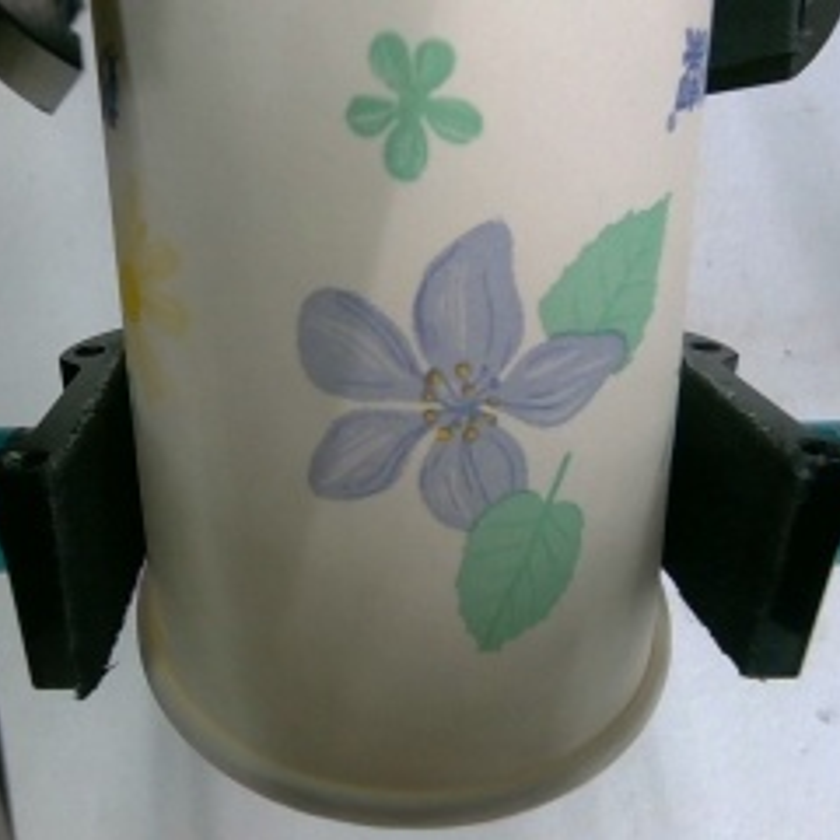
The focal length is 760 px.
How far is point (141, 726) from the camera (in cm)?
15.3
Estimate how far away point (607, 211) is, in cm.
6.7
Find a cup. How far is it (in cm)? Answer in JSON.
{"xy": [404, 166], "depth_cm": 6.2}
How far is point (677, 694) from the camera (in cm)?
17.7
